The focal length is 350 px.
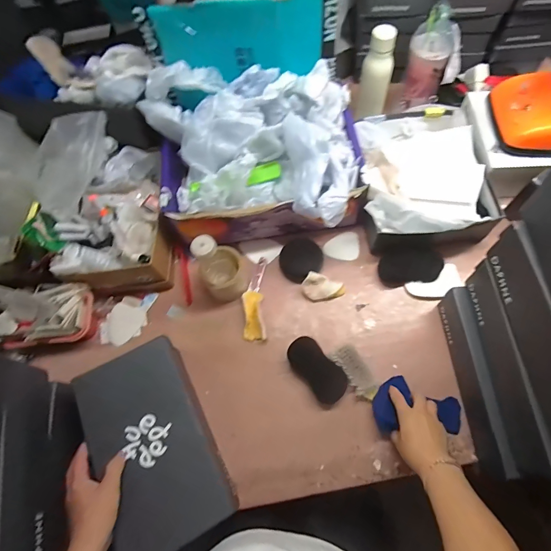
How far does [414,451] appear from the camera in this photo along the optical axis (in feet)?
1.640

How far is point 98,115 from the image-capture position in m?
0.705

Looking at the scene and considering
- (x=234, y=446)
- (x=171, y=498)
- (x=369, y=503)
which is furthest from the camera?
(x=369, y=503)

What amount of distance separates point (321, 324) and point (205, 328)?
23.7 cm

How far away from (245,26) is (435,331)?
0.680 metres

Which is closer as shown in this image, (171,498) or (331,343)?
(171,498)

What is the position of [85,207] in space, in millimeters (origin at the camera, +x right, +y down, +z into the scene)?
(-380, -139, 729)

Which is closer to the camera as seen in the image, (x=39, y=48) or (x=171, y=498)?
(x=171, y=498)

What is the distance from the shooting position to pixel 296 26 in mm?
631

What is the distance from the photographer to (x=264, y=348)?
700 mm

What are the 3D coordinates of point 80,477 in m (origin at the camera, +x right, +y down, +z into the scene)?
(-0.262, 0.274, 0.509)

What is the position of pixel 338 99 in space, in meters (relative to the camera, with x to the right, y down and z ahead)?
(0.132, -0.366, 0.700)

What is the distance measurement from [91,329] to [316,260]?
1.525 ft

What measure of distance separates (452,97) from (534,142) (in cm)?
25.9

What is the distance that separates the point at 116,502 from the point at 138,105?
65.7 centimetres

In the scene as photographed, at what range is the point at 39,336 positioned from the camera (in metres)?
0.685

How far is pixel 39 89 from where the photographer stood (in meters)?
0.851

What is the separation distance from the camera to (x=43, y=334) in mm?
683

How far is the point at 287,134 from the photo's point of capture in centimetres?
65.0

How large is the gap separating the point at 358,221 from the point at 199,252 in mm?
375

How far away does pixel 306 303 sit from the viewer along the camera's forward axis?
2.375ft

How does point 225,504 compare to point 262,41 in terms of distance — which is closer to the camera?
point 225,504

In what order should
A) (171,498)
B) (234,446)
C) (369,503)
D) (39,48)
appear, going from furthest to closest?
(369,503), (39,48), (234,446), (171,498)
